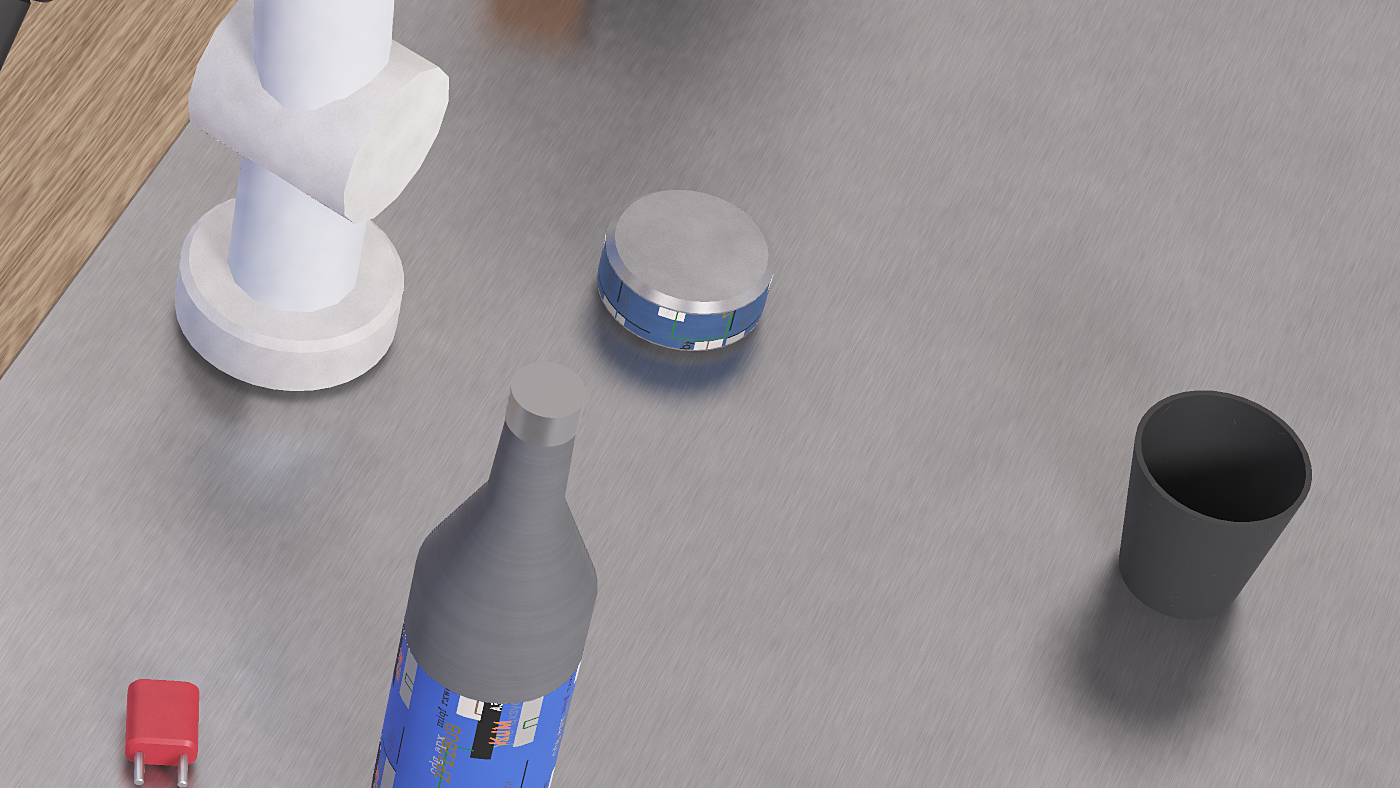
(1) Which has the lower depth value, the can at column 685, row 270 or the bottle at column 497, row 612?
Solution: the bottle
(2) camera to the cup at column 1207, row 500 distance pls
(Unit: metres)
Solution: 2.18 meters
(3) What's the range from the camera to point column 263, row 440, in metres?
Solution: 2.13 meters
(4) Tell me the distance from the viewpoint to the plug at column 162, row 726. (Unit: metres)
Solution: 1.98 meters
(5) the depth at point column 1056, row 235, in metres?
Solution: 2.32 meters
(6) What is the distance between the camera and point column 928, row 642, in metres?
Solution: 2.12 meters
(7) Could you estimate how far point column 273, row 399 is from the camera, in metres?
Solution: 2.15 meters
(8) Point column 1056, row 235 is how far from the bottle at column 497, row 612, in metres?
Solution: 0.59 meters
